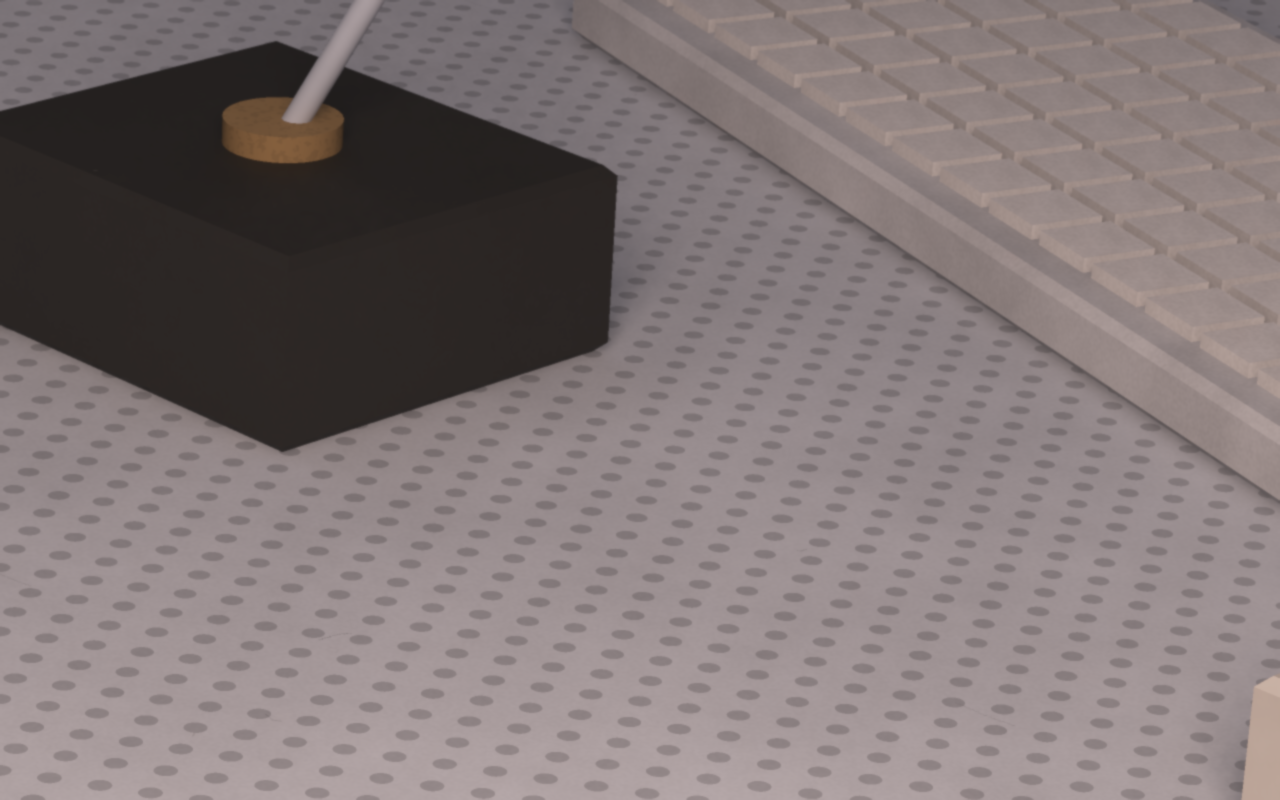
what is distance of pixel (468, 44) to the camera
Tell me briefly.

The camera sees pixel (468, 44) at a depth of 46.2 in.

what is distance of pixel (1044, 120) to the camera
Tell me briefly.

The camera sees pixel (1044, 120) at a depth of 43.3 in.

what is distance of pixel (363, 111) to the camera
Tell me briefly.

The camera sees pixel (363, 111) at a depth of 39.9 in.

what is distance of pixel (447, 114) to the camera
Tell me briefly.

The camera sees pixel (447, 114) at a depth of 40.0 in.

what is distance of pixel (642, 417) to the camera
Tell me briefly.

The camera sees pixel (642, 417) at a depth of 38.6 in.

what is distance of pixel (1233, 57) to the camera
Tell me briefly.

The camera sees pixel (1233, 57) at a depth of 45.0 in.

